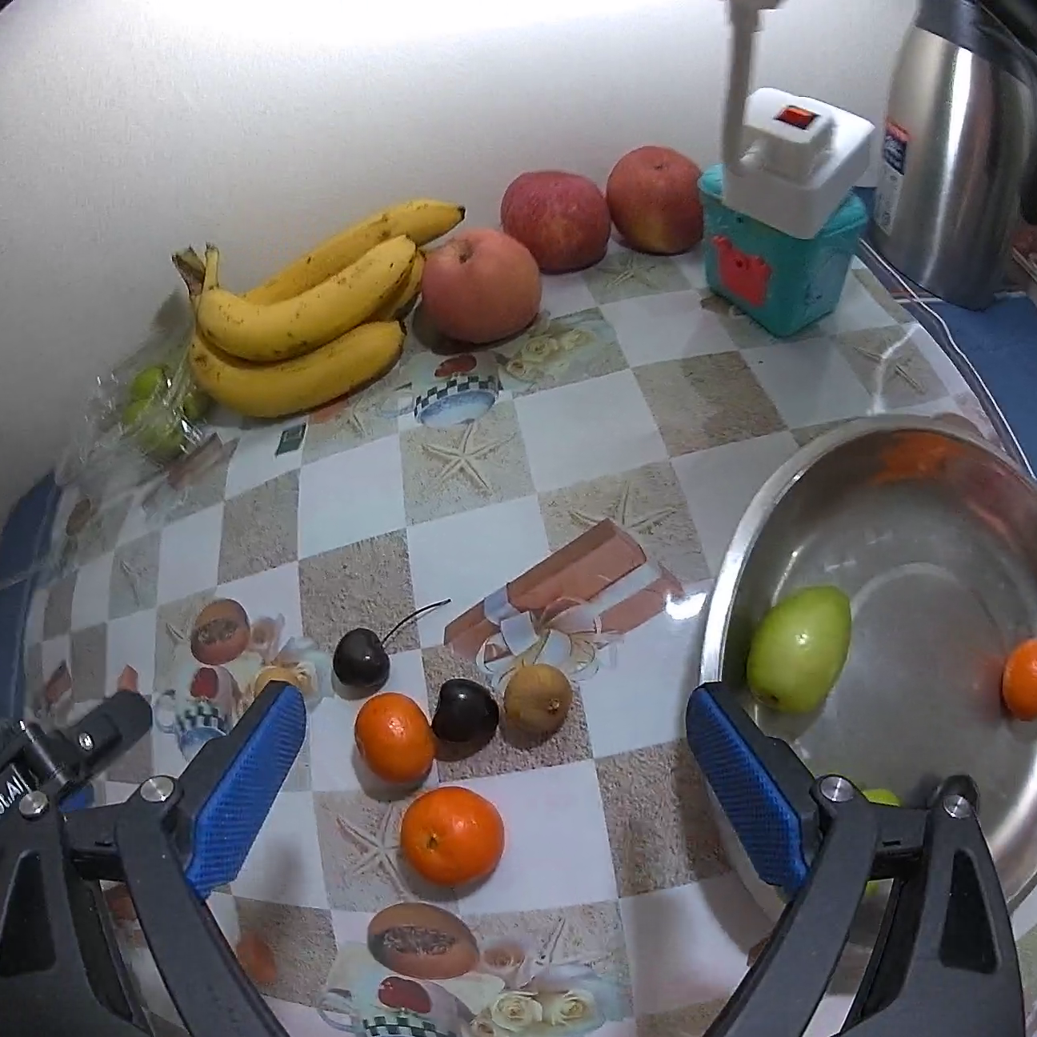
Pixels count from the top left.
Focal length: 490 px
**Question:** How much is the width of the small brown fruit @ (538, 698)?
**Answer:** 2.5 cm

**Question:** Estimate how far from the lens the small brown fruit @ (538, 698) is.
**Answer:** 17.6 cm

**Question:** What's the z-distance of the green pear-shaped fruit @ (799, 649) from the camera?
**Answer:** 14.4 cm

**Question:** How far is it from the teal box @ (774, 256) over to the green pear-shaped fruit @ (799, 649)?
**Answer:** 19.4 cm

